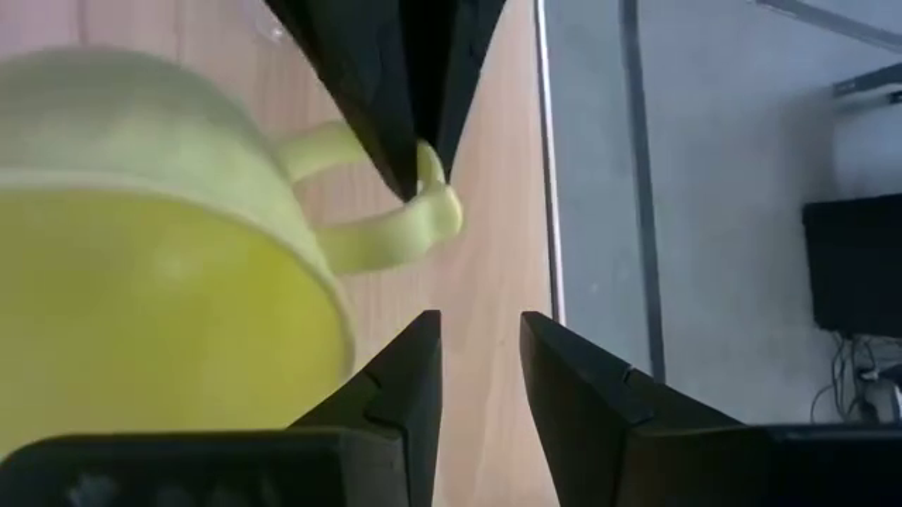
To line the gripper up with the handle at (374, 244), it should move 0.026 meters left and 0.023 meters up.
